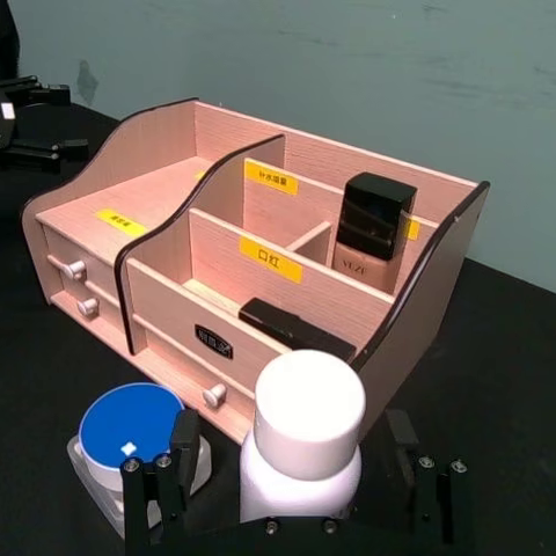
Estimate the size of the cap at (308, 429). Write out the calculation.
Physical size ≈ 4.0 cm
Endpoints: (307, 480), (311, 350)
Size in the image = √((311 - 307)² + (480 - 350)²) = 130 px
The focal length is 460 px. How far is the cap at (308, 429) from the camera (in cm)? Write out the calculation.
Distance from the camera = focal length · physical size / size in the image = 460 · 4.0 / 130 = 14.2 cm
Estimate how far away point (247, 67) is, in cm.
57.8
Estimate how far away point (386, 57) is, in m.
0.460
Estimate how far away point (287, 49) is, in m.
0.528
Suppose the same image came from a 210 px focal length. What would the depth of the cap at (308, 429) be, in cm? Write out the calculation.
Distance from the camera = focal length · physical size / size in the image = 210 · 4.0 / 130 = 6.5 cm
